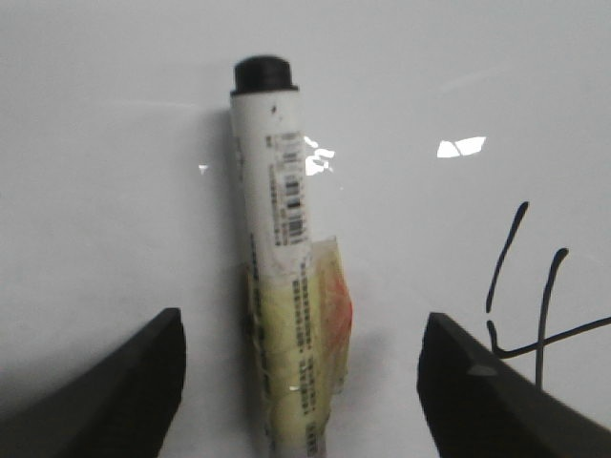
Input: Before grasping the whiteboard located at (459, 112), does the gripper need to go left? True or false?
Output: false
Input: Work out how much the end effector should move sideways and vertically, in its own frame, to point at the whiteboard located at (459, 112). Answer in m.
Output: right 0.047, up 0.050
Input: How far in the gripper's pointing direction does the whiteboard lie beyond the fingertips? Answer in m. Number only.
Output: 0.044
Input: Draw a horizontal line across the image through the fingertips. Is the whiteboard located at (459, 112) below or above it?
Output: above
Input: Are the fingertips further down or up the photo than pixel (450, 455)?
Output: up
